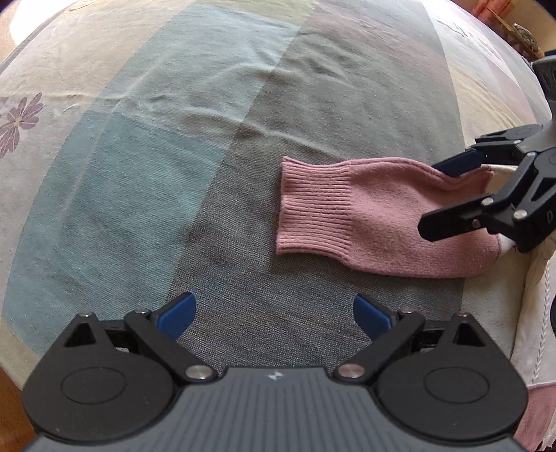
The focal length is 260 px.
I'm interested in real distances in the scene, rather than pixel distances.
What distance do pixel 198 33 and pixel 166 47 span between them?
45 millimetres

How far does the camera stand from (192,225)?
7.18 inches

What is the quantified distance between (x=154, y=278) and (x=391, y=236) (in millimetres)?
178

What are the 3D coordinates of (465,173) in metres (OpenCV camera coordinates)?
(0.184, -0.059, 0.197)

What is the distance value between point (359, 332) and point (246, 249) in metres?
0.103

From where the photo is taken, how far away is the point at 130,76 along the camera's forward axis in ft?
0.701

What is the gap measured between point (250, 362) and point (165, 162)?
0.167 meters

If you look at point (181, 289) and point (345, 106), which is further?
point (345, 106)

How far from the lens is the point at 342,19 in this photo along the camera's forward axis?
285 millimetres

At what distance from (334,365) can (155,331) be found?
136 mm

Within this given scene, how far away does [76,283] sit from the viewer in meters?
0.159

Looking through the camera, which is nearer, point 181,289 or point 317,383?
point 317,383

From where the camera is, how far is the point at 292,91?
226mm

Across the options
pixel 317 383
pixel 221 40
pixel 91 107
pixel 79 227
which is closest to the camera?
pixel 317 383

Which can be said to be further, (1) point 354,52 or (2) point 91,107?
(1) point 354,52

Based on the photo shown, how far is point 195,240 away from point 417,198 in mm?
188

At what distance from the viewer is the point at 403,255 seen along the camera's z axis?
0.184 metres

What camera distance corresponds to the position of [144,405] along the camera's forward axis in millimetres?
45

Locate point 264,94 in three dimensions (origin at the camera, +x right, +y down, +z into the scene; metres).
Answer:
(-0.010, -0.133, 0.222)

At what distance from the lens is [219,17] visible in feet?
0.837

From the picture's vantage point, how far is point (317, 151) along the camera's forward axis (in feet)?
0.689

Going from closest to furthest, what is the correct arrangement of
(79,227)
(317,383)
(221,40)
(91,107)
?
(317,383), (79,227), (91,107), (221,40)

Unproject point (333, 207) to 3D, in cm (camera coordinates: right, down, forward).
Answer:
(4.3, -2.0, 18.8)
